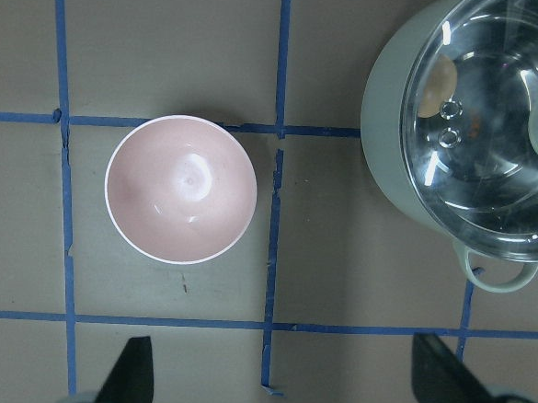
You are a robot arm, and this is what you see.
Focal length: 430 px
How far ahead along the tool axis is the pink bowl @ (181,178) from the TCP in millimetres?

roughly 320 millimetres

What is the remaining forward travel for the fingers to reach the tan egg in millimetres?

roughly 251 millimetres

From the wrist camera's point of view, how high or low is the pink bowl relative to the gripper's aim in millimetres?

40 millimetres up

how much do we translate the arm in the plane normal to the approach direction to target the tan egg
(Unit: millimetres)

169 millimetres right / 132 millimetres up

Should you shift left or right to be lined up with the pink bowl?

left

